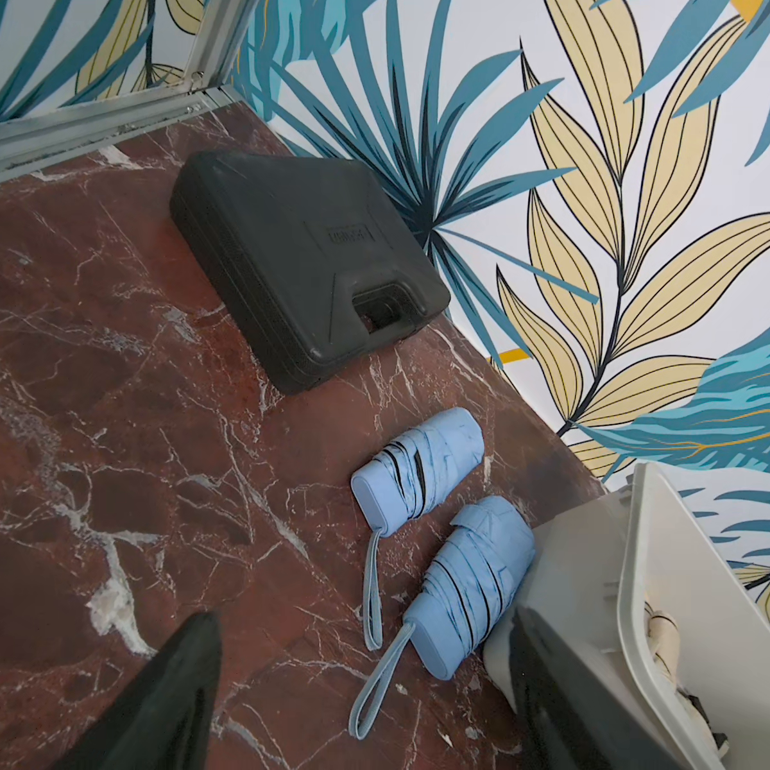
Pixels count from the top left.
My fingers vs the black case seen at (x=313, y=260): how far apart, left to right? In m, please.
Left by 0.039 metres.
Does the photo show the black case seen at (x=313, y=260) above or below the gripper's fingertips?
Above.
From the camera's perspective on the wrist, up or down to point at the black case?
Up.
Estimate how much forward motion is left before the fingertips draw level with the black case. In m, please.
About 0.297 metres.
